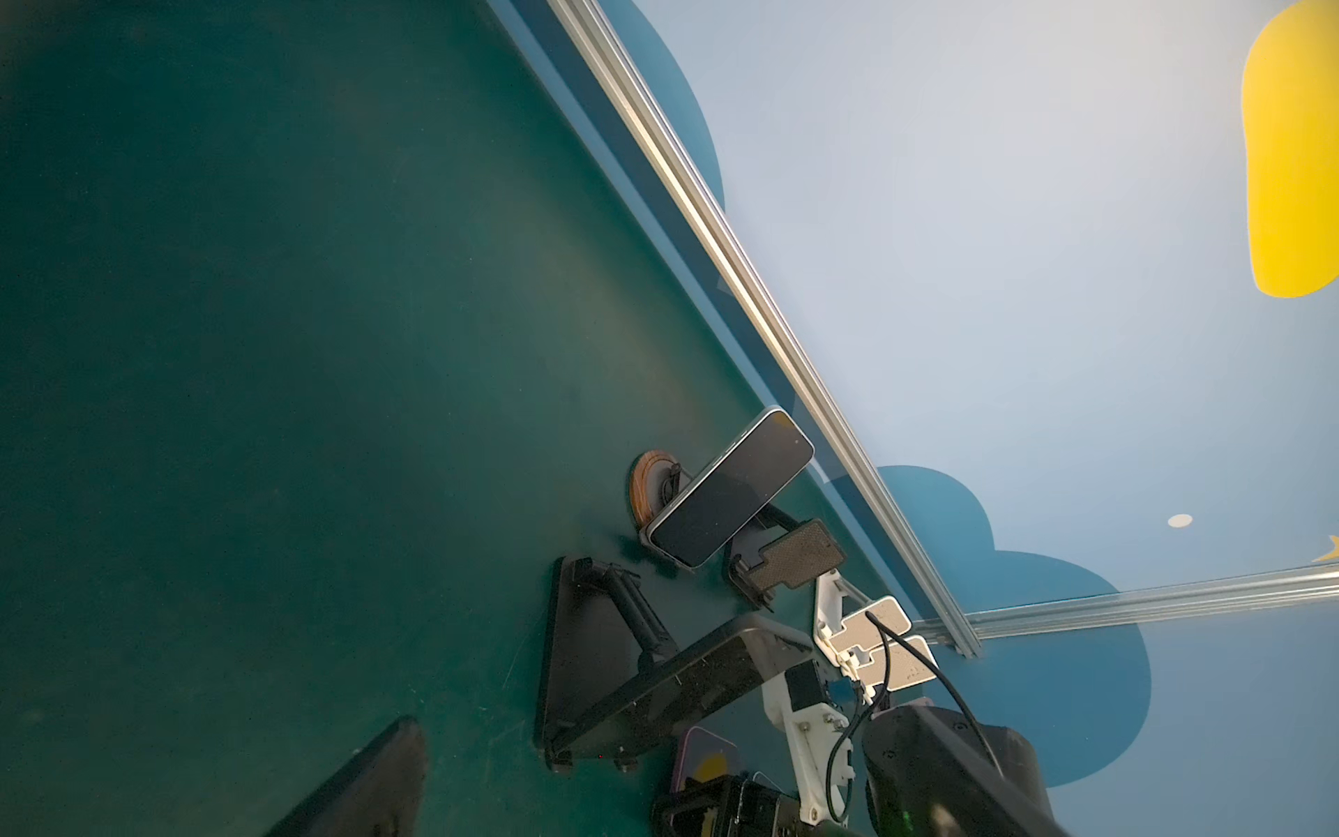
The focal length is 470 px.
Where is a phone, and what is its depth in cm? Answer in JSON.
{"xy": [769, 455], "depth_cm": 36.8}
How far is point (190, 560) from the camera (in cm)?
18.5
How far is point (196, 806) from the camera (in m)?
0.168
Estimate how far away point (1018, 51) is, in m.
0.389
